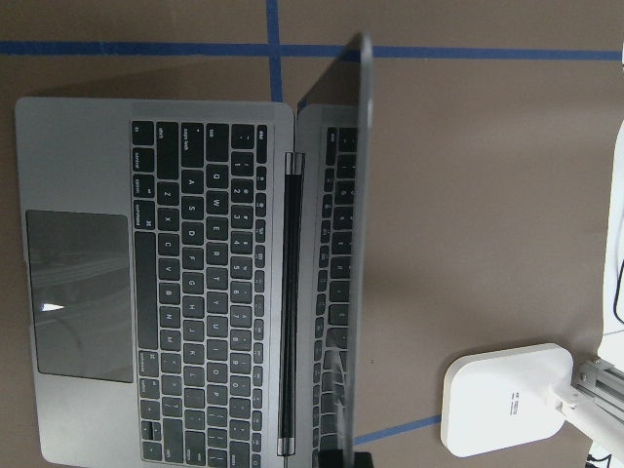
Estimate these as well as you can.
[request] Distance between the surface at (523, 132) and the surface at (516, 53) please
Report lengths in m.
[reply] 0.077
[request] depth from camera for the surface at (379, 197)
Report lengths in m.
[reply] 0.428
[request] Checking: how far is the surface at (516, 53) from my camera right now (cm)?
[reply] 44.0
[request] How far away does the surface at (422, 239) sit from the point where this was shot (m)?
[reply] 0.452
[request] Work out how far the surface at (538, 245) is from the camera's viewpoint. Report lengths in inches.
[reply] 19.4
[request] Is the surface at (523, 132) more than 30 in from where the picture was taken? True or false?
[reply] false
